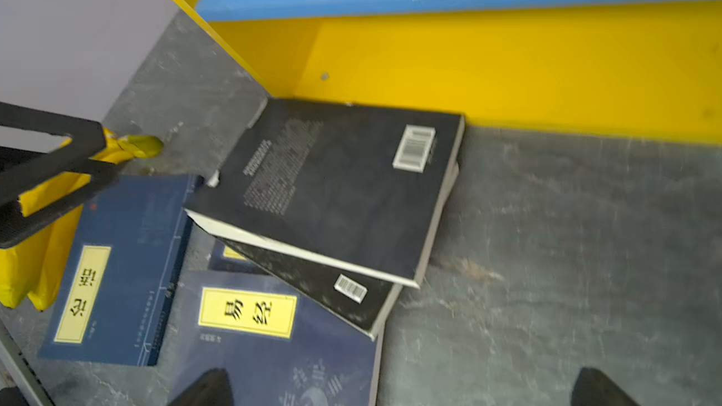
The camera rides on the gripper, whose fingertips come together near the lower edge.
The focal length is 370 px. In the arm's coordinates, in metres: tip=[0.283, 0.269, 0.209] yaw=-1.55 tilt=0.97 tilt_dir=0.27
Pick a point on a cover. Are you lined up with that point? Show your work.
Cover: at (126, 257)
Spot straight below the gripper: (493, 378)
Gap right in the image ≈ -0.374 m
Gap up in the image ≈ 0.111 m
Image right, in the arm's axes = (cos(yaw), sin(yaw)) = (cos(-1.55), sin(-1.55)) = (0.021, -1.000)
Image up, in the arm's axes = (-sin(yaw), cos(yaw)) = (1.000, 0.021)
Move = gap right × image right + gap up × image up = -0.374 × (0.021, -1.000) + 0.111 × (1.000, 0.021) = (0.103, 0.376) m
Goal = tip + move = (0.283, 0.269) + (0.103, 0.376) = (0.386, 0.645) m
Length of the move = √(0.103² + 0.376²) = 0.390 m
Lined up (within 0.02 m)? 0.390 ≥ 0.02, so no
